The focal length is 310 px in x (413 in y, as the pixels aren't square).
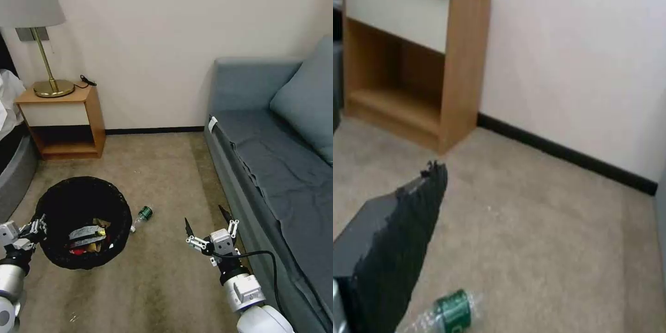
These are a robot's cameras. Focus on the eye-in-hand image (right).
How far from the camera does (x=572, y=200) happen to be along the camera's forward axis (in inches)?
42.32

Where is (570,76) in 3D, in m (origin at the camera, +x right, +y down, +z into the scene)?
(0.289, -0.275, 1.243)

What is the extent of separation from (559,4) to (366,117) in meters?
0.790

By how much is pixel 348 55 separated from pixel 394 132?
246mm

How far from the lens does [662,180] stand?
104.6 cm

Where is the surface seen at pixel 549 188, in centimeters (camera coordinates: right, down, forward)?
(18.2, 6.0, 111.7)

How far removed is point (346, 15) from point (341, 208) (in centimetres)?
55.5

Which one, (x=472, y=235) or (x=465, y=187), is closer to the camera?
(x=472, y=235)

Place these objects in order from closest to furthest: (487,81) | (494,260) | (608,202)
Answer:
(494,260)
(608,202)
(487,81)

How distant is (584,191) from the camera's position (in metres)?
1.147

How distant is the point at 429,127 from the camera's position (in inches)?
45.69

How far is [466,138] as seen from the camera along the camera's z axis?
4.288ft

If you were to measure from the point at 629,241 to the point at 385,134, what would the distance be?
2.923 ft

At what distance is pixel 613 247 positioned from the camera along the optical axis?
0.908m

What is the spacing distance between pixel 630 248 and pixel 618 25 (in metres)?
0.637

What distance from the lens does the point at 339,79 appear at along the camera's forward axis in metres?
1.239

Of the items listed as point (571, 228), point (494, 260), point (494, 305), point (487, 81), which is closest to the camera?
point (494, 305)

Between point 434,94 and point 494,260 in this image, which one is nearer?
point 494,260

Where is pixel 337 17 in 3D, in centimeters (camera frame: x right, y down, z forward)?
(-56.2, -39.3, 121.4)

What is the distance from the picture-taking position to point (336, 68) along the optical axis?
121.3cm

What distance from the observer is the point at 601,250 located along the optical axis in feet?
2.932

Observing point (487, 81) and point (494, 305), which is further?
point (487, 81)

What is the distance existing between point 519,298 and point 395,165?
556 millimetres
